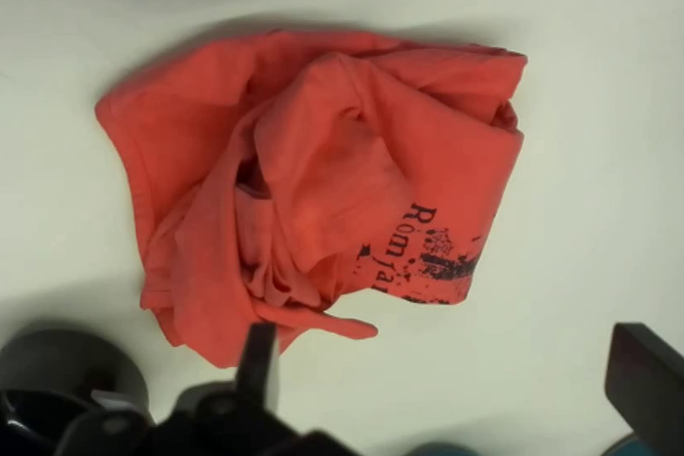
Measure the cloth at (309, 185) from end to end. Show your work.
Actual span ≈ 23.5 cm
Edge pixels: (136, 221), (522, 141)
Span in the image = √((522 - 136)² + (221 - 141)²) = 394 px
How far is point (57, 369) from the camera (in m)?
0.355
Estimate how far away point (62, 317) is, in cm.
40.6
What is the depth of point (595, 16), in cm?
37.8
